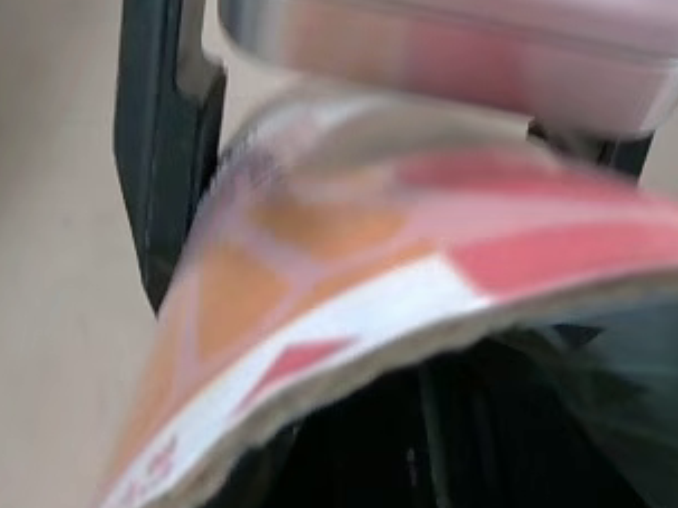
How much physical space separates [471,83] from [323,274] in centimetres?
2.4

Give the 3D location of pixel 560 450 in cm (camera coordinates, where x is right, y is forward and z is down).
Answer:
(1.7, 6.6, 1.5)

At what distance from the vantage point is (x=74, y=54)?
0.672ft

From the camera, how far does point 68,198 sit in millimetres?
191

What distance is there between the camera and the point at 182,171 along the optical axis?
0.118m

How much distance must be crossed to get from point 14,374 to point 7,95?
64 mm

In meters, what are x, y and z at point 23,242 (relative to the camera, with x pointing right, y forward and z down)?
(-0.066, 0.184, -0.002)

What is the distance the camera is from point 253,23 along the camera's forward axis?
7.2cm

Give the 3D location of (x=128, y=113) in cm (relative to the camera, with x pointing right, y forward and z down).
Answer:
(-2.8, 11.6, -1.8)

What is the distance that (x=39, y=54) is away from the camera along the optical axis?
20.3 centimetres

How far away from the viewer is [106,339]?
7.09 inches

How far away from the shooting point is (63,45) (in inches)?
8.07

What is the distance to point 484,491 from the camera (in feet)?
0.203

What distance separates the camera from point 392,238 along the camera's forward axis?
0.061 metres
